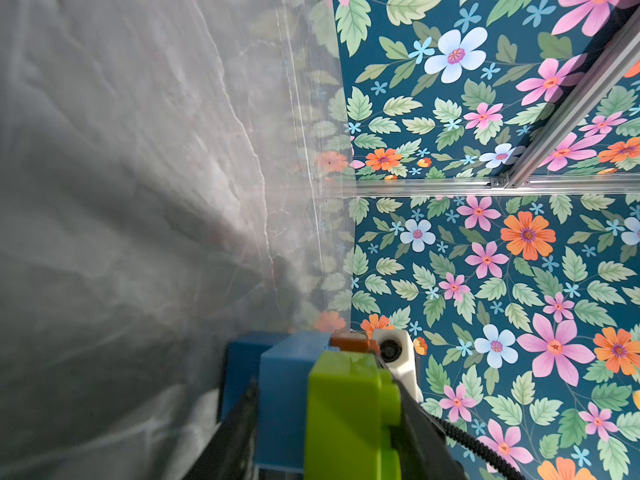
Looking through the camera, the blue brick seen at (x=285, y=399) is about 7.8 cm away.
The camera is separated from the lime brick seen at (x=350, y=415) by 6.4 cm.
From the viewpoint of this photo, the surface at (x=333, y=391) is 6.6 cm away.
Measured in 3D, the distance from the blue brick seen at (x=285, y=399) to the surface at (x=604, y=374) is 80.9 cm.
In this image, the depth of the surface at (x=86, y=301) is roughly 5.5 cm.
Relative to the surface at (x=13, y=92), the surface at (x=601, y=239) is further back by 58.0 cm.
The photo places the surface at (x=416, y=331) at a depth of 64.7 cm.
